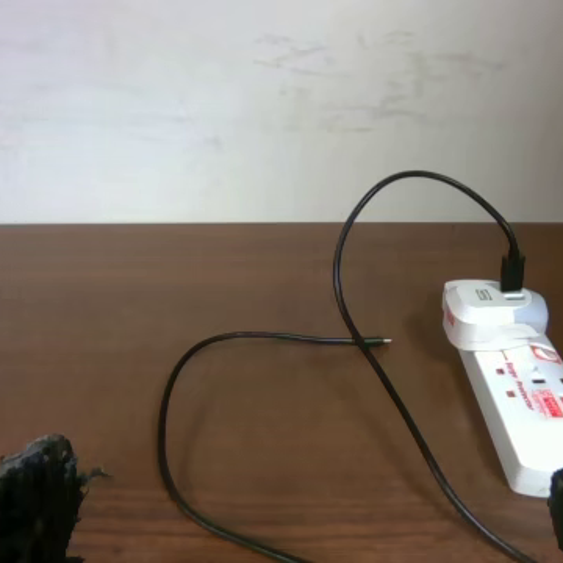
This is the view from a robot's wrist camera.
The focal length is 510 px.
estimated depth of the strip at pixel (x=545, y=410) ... 12in
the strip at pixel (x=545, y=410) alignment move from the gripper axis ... 5in to the right and 5in down
